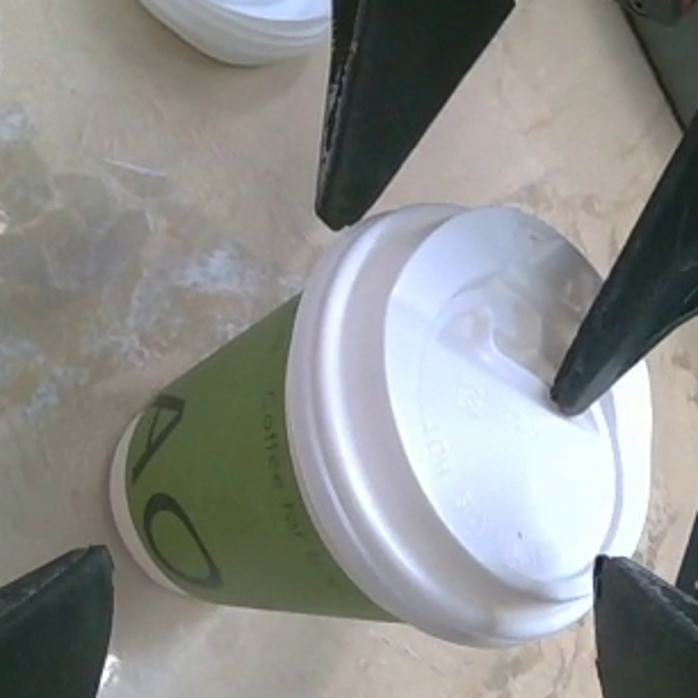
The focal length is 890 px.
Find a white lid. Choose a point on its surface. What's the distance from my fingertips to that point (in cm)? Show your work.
Where the fingertips would meet: pixel (348, 576), depth ≈ 14.8 cm
White lid: pixel (466, 502), depth ≈ 15.6 cm
Forward = object depth − fingertip depth = 15.6 − 14.8 = 0.8 cm
Right of the fingertips ≈ 2.0 cm
Down from the fingertips ≈ -1.1 cm
Distance = √(forward² + right² + down²) = √(0.8² + 2.0² + (-1.1)²) = 2.4 cm
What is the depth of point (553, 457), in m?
0.173
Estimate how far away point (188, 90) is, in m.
0.287
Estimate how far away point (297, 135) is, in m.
0.312
